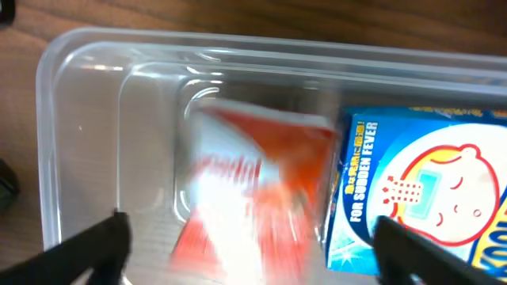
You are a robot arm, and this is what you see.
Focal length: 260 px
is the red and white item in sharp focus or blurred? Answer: blurred
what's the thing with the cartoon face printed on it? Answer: a blue box
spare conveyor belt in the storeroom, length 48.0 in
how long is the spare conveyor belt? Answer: The spare conveyor belt is 48.0 in long.
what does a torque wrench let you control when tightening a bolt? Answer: the tightening torque
How far ahead, along the approach direction, is the blue carton seen at (428, 174) from the gripper fingers? Answer: Roughly 5.2 cm
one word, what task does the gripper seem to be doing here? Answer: packing
The spot seen at (253, 190) closer than 10 cm to the fingertips? Answer: Yes
Is the blue carton seen at (428, 174) leftwards compared to the claw? Answer: No
